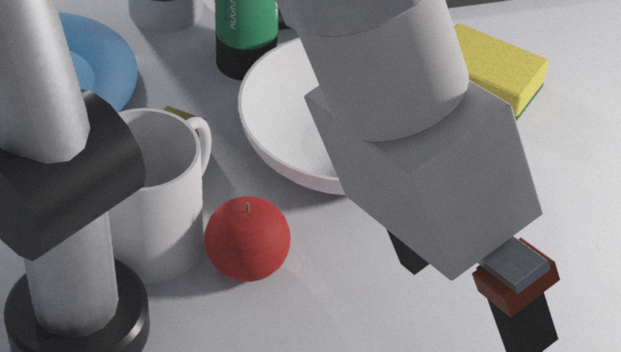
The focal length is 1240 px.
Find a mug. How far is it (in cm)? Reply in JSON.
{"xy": [169, 210], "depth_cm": 97.1}
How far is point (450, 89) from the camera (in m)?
0.483
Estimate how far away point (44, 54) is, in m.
0.778
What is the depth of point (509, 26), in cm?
127.7
